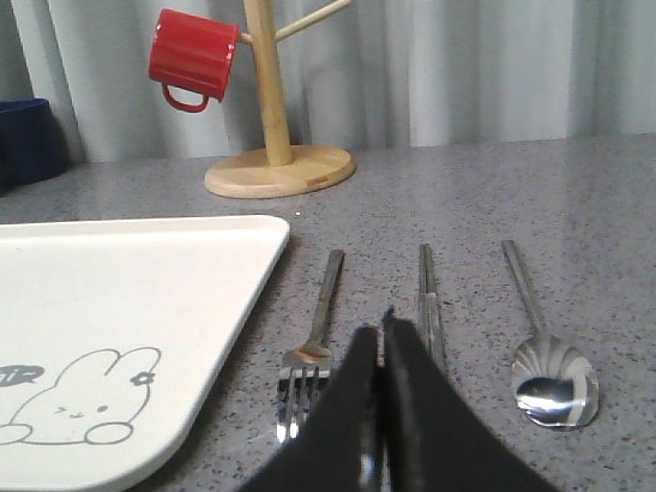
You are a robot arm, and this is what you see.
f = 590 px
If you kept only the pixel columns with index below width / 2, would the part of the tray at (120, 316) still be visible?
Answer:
Yes
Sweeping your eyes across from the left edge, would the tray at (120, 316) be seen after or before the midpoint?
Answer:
Before
